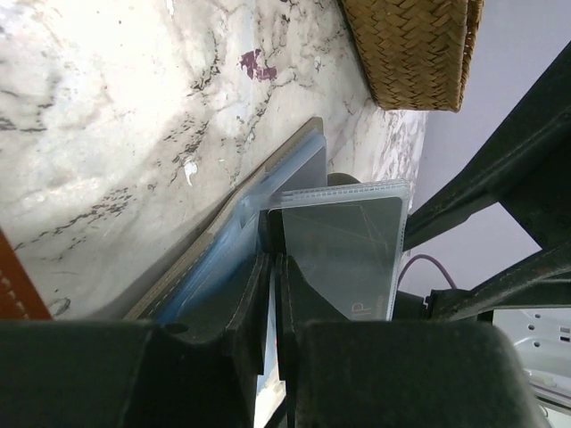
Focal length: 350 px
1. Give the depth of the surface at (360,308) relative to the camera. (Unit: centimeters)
16.3 centimeters
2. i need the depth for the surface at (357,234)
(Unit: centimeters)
14.3 centimeters
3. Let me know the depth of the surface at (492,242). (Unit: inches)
26.4 inches
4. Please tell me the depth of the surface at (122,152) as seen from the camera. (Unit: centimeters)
8.7 centimeters
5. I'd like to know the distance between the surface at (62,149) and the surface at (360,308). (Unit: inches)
5.3 inches
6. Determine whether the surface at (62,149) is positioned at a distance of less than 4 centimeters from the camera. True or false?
False
